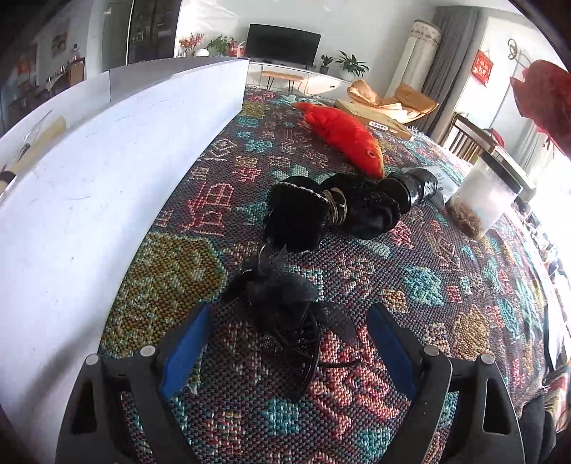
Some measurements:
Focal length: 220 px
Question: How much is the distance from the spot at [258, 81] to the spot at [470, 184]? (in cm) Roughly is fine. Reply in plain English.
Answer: Roughly 278 cm.

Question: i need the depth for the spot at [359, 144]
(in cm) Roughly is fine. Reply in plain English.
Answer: The spot at [359, 144] sits about 26 cm away.

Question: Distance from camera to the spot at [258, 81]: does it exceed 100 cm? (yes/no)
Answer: Yes

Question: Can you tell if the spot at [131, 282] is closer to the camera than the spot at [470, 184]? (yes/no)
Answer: Yes

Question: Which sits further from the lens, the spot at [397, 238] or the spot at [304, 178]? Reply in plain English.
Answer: The spot at [397, 238] is deeper.

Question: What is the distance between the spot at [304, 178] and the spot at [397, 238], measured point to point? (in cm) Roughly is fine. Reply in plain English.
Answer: Close to 12 cm.

